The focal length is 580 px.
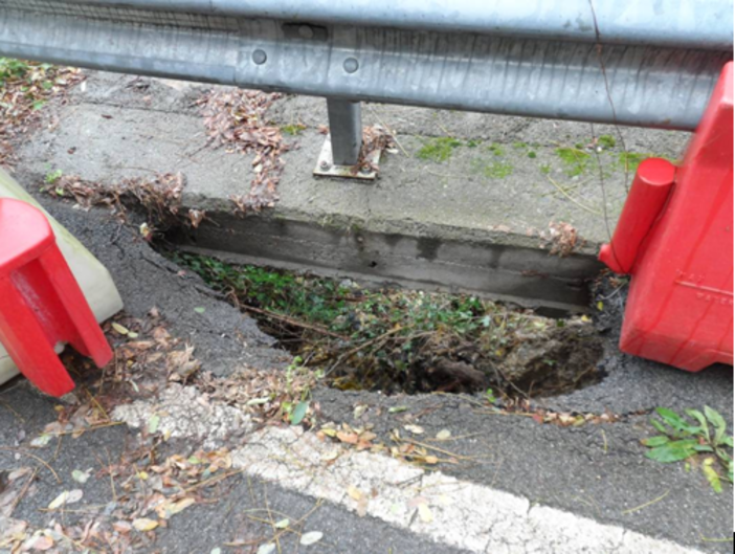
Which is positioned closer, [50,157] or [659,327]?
[659,327]

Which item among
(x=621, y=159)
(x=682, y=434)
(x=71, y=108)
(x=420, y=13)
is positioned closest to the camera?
(x=420, y=13)

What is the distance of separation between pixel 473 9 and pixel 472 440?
5.65 ft

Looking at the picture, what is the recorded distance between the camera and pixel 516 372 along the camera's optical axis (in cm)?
347

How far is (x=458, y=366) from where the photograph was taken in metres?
3.46

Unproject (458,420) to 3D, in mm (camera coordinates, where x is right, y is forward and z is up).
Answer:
(406, 2598, -644)

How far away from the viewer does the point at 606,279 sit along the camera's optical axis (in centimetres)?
310

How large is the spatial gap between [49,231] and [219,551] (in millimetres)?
1411

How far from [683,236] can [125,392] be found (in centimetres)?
250

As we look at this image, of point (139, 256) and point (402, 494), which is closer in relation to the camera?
point (402, 494)

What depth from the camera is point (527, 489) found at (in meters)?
2.34

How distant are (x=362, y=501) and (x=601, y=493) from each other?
3.14 ft

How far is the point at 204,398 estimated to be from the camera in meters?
2.69

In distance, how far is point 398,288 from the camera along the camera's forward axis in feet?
11.8

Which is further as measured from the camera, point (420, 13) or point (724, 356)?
point (724, 356)

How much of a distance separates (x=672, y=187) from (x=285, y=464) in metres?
1.93

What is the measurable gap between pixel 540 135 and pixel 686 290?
1478 mm

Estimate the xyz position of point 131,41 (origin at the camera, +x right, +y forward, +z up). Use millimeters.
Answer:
(-1042, 2555, 1040)

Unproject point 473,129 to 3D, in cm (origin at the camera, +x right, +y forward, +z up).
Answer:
(65, 356, 91)

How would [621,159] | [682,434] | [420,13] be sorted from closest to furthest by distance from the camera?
[420,13] < [682,434] < [621,159]

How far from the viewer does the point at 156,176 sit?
11.4 ft

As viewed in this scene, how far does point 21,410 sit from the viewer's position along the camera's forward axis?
8.87 feet

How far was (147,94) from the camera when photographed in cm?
399
